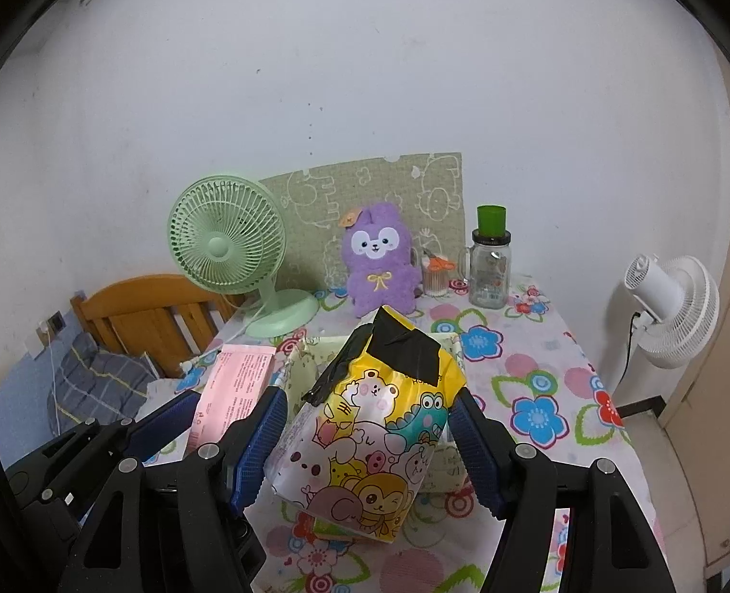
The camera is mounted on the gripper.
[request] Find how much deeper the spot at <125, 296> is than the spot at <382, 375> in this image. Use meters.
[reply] 0.665 m
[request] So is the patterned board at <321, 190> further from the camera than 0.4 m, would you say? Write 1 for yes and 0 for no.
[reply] 1
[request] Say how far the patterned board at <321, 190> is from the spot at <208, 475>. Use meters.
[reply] 0.607 m
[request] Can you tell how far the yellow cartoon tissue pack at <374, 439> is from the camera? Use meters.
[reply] 0.084 m
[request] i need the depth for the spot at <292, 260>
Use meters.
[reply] 0.685 m
